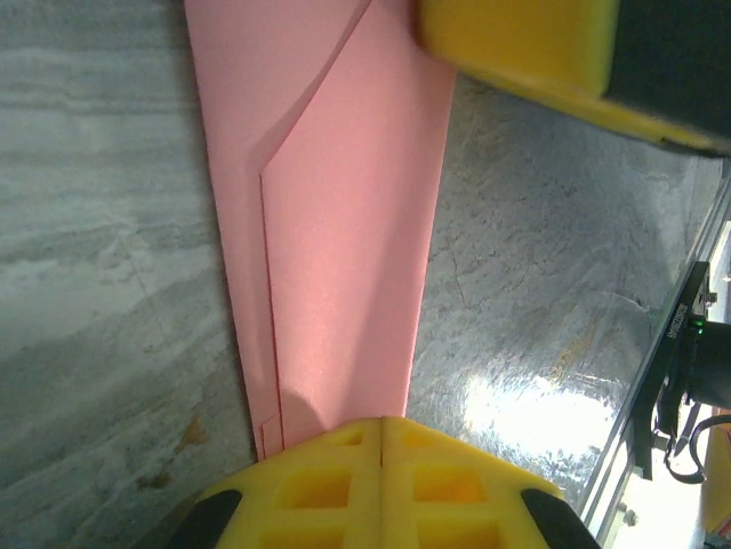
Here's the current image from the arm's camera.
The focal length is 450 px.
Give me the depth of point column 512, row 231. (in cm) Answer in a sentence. Its depth is about 13.6 centimeters.
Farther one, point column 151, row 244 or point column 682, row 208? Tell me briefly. Point column 682, row 208.
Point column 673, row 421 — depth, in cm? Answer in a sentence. Its depth is about 29.8 centimeters.
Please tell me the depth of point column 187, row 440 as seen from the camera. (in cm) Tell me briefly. About 6.8 centimeters.
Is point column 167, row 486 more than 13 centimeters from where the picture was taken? no
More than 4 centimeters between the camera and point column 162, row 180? yes
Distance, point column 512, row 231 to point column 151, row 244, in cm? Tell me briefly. approx 10.5 centimeters
